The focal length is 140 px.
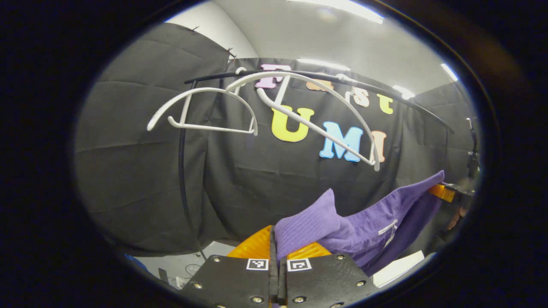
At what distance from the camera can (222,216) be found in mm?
1087

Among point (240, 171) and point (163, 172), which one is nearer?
point (163, 172)

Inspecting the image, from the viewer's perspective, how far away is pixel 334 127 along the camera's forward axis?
1.018m

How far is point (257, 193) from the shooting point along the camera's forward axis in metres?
1.024

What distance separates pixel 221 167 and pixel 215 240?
38.52 inches

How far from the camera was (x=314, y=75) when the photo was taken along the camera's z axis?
0.880 feet

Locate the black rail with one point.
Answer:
[385, 92]

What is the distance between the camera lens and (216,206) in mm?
1071

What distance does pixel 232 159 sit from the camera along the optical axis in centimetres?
102.7

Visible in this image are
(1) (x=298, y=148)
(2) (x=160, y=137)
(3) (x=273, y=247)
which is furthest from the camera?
(1) (x=298, y=148)

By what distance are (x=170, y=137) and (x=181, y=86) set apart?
17.00 inches

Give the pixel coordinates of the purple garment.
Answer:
(368, 222)

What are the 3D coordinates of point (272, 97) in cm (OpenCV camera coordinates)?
(-1.2, -54.9, 104.8)

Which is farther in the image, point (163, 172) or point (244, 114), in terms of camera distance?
point (244, 114)

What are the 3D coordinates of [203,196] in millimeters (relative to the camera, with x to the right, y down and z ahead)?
(-613, 396, 1018)

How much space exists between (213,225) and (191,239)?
0.298 m

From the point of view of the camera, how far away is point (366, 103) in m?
0.989

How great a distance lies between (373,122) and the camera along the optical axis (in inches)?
38.21

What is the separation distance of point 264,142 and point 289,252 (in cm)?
95.3
